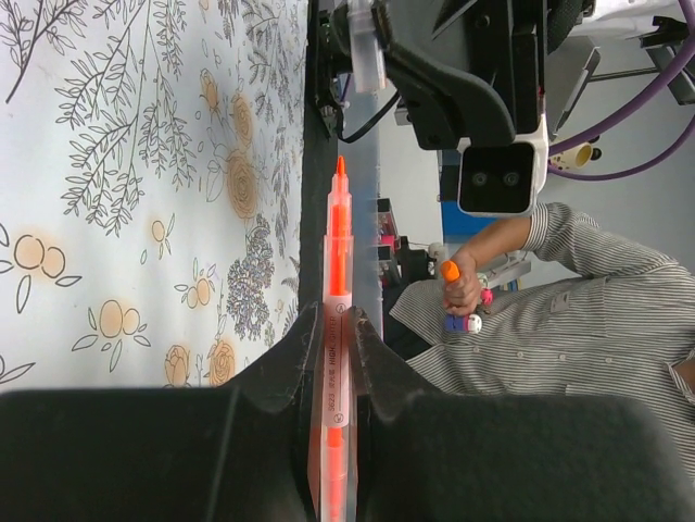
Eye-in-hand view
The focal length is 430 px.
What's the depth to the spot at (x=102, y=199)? approximately 14.4 cm
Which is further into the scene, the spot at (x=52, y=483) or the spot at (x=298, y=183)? the spot at (x=298, y=183)
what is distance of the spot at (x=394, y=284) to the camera approximately 103.9 cm
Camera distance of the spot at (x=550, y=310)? approximately 90.8 cm
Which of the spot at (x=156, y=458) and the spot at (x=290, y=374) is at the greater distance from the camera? the spot at (x=290, y=374)
